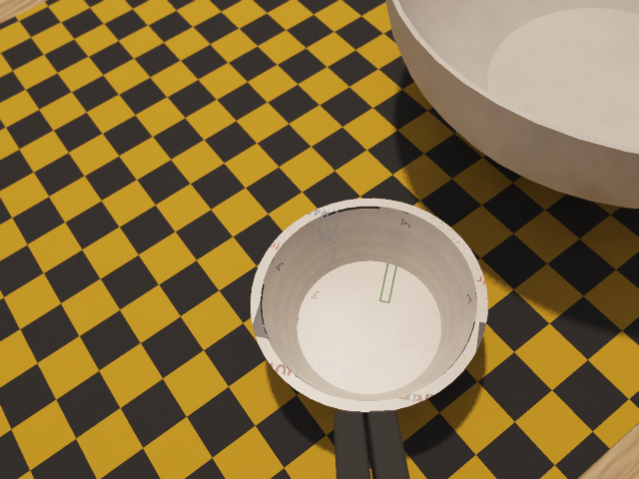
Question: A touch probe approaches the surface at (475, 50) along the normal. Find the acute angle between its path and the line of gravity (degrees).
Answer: 33 degrees.

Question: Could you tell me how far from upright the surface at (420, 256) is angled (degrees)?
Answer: 23 degrees.

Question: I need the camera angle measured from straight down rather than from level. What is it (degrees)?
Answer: 32 degrees.

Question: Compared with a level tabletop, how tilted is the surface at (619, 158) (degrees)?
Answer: 88 degrees.

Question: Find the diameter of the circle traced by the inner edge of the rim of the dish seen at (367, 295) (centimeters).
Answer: 7 cm.

